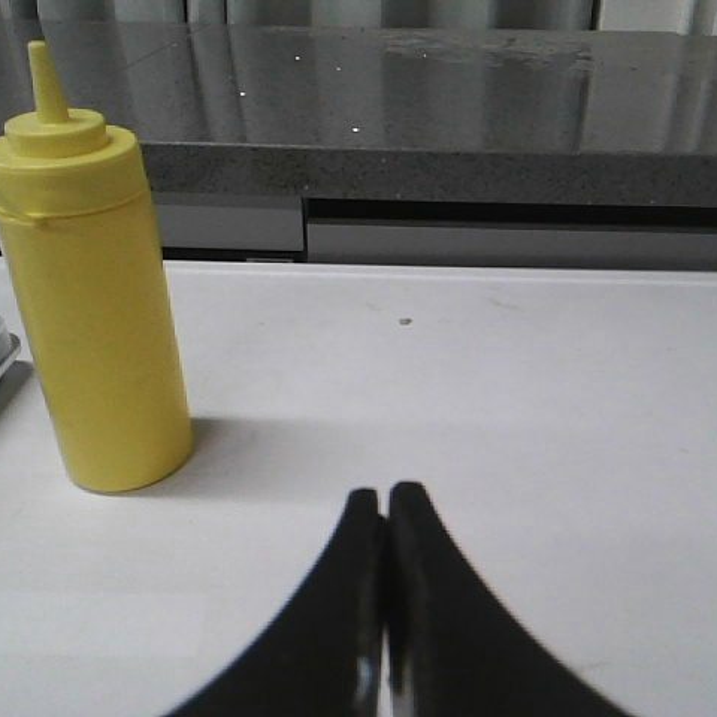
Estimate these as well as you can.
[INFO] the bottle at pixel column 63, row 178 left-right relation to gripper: left
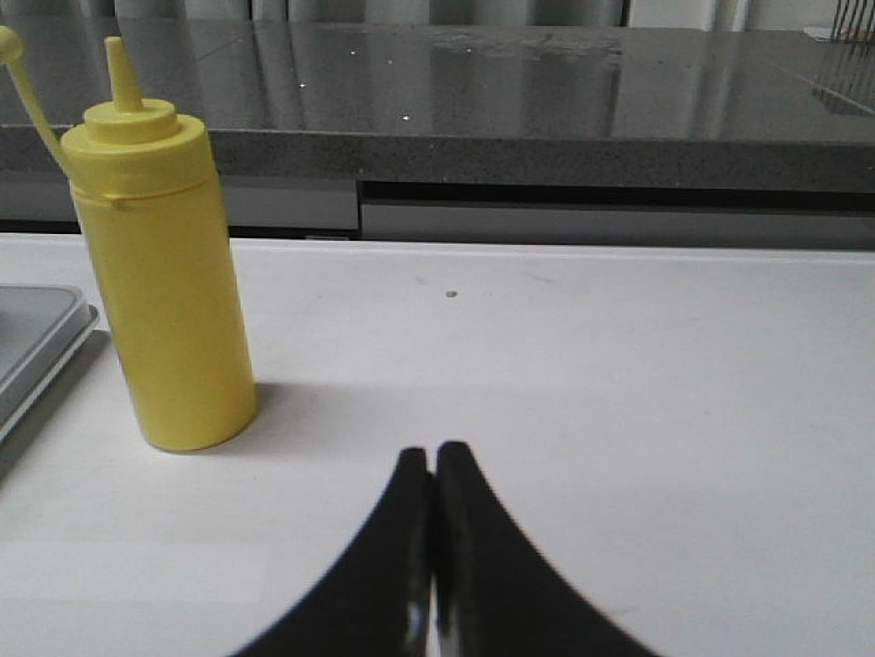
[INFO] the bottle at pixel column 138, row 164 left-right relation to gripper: left
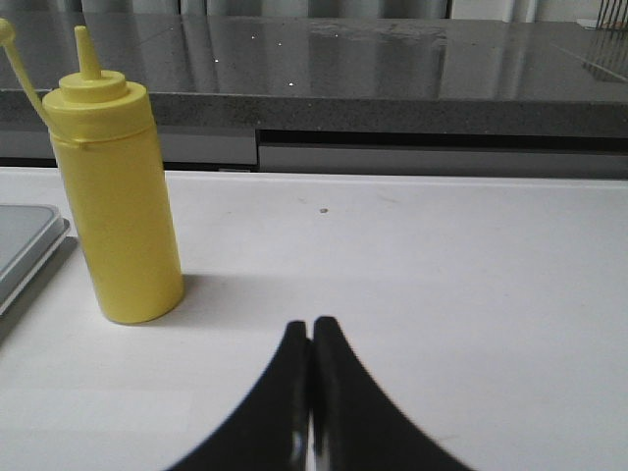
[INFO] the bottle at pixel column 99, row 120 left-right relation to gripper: left
